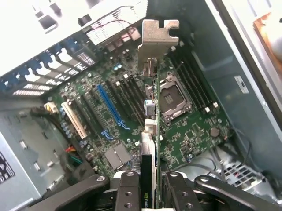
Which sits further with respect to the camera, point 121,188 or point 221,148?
point 221,148

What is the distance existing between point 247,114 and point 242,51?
11.8cm

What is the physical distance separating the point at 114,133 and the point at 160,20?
10.08 inches

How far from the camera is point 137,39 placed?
0.344m

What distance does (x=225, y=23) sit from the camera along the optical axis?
22.6 centimetres

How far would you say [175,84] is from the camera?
37.1 centimetres

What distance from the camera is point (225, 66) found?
0.931ft

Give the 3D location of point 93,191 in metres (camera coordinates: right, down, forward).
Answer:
(-0.025, 0.044, 0.089)

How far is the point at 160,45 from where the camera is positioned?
0.115 m

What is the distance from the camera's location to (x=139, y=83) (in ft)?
1.228

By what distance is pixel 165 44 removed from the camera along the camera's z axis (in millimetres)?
114

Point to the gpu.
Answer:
(150,127)

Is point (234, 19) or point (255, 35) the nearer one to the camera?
point (234, 19)

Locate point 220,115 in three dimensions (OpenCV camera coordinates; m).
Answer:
(0.176, 0.016, 0.381)

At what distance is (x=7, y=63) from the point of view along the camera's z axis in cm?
22.0

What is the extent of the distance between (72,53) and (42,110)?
0.139 metres

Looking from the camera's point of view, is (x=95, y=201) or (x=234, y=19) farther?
(x=234, y=19)

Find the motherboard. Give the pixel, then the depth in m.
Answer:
(115,101), 0.373 m

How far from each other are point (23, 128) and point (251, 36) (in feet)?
1.648
